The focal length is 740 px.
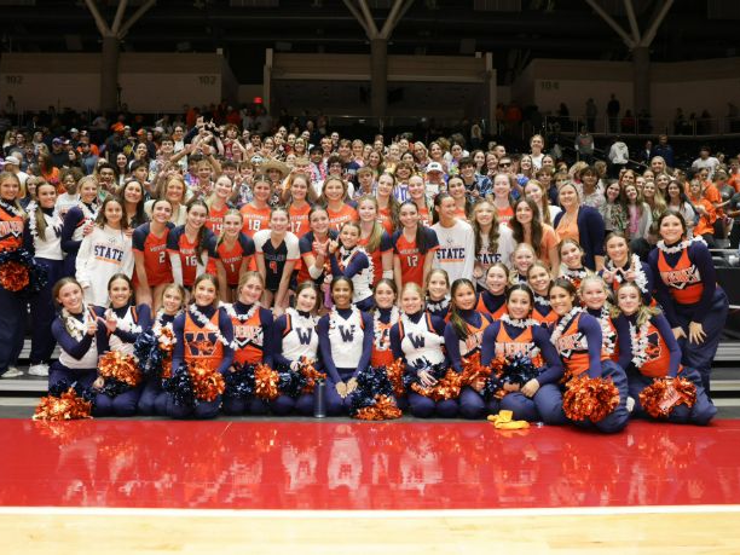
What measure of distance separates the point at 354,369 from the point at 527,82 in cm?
2269

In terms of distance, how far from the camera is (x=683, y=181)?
9.35 meters

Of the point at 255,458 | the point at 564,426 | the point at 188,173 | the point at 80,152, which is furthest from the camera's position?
the point at 80,152

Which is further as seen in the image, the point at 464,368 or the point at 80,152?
the point at 80,152

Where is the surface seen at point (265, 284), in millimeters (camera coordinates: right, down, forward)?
(-888, 62, 6282)

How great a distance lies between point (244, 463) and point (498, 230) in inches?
132

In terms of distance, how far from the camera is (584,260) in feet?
22.2

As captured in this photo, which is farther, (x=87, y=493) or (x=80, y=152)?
(x=80, y=152)

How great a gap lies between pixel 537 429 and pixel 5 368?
14.9 feet

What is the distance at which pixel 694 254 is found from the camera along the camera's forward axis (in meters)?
5.72

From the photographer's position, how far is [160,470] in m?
4.09

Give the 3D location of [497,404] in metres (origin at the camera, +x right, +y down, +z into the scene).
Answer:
(0.95, 0.95, 5.54)

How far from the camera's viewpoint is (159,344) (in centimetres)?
544

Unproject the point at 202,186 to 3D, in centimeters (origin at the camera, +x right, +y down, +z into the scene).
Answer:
(-175, -95, 773)

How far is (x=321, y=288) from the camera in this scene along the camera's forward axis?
6.37 metres

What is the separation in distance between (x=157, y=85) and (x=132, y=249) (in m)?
20.7

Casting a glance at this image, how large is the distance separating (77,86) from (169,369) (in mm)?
22471

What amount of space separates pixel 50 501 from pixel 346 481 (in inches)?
57.8

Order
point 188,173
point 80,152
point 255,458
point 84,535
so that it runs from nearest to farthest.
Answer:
point 84,535 < point 255,458 < point 188,173 < point 80,152

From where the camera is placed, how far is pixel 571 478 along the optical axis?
4030mm

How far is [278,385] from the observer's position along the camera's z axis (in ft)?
18.1

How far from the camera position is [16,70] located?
25172mm

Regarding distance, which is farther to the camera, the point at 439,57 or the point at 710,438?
the point at 439,57
